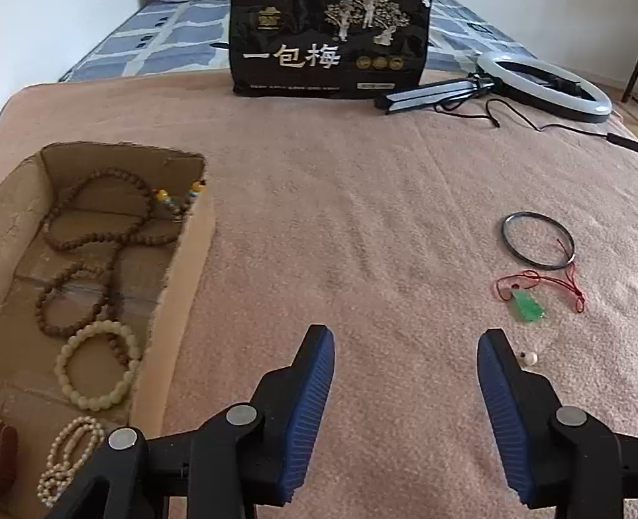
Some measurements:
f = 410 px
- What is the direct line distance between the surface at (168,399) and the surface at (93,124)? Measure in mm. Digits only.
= 356
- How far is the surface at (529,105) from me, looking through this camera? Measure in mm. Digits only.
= 517
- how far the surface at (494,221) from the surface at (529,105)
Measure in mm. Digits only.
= 314
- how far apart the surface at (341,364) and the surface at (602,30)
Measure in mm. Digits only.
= 2217
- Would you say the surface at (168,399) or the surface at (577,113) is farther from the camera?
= surface at (577,113)
